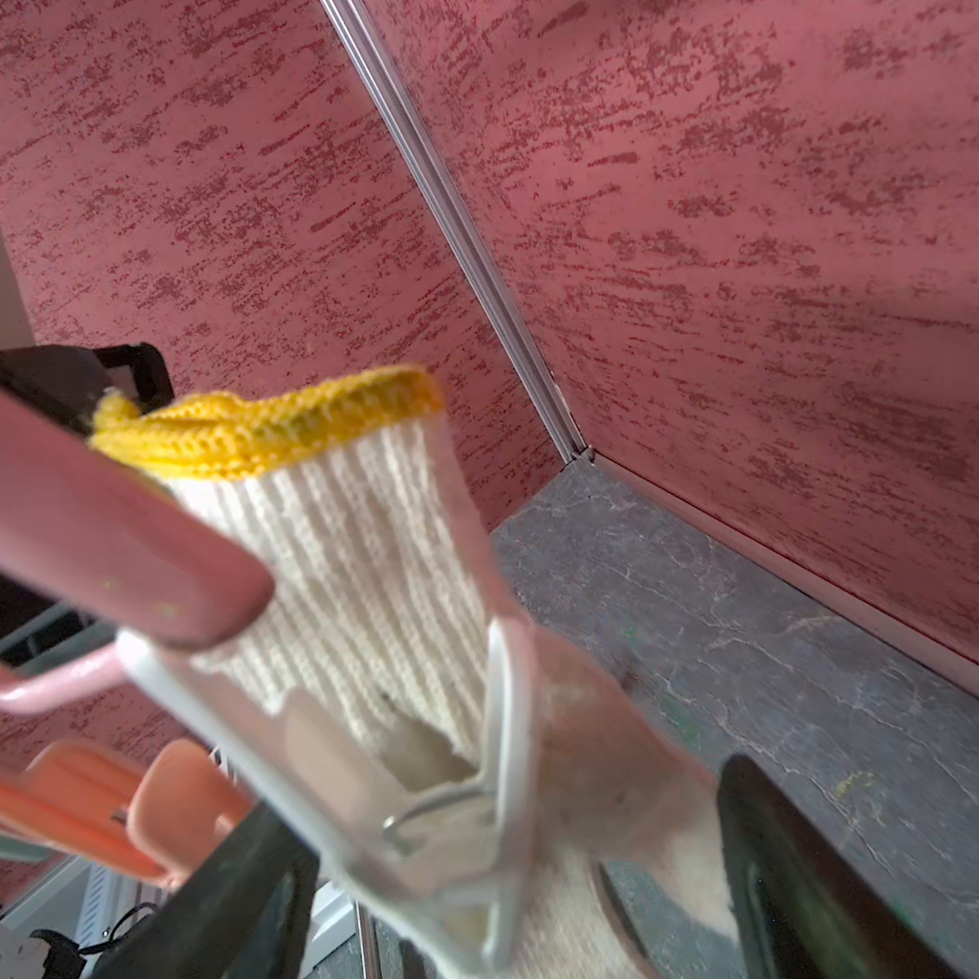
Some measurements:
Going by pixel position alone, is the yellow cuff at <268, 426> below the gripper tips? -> No.
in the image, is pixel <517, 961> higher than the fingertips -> No.
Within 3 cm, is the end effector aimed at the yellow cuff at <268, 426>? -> no
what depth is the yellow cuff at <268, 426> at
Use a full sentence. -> The image puts the yellow cuff at <268, 426> at a depth of 6.9 cm.
